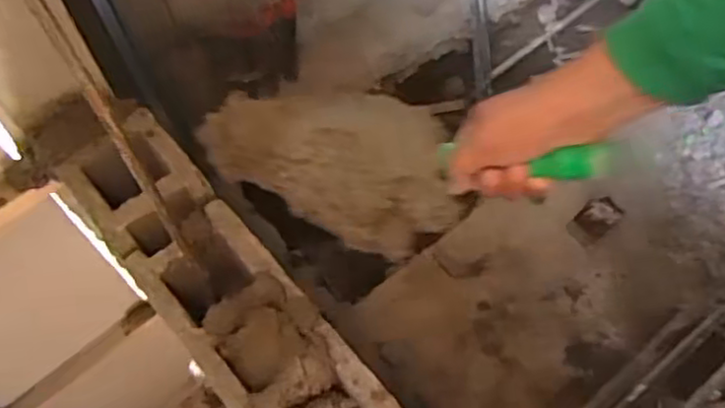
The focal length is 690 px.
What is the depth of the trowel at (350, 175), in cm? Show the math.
Edges: (229, 93), (461, 220)
Real size ≈ 21.7 cm
Apparent size = √((461 - 229)² + (220 - 93)²) = 264 px
Distance from the camera = focal length × real size / apparent size = 690 × 21.7 / 264 = 56.7 cm
